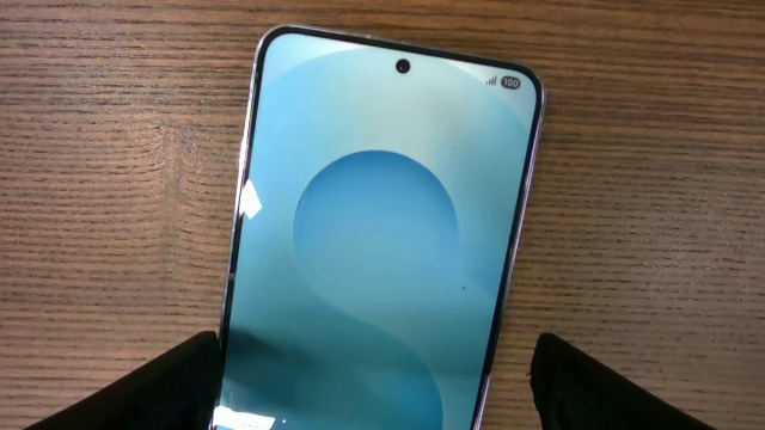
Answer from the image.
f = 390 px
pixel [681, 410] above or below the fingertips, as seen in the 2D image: below
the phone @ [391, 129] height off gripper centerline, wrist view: 5.0cm up
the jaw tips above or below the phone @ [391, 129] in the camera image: below
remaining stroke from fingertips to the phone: 2.3cm
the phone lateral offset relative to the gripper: 0.3cm to the right
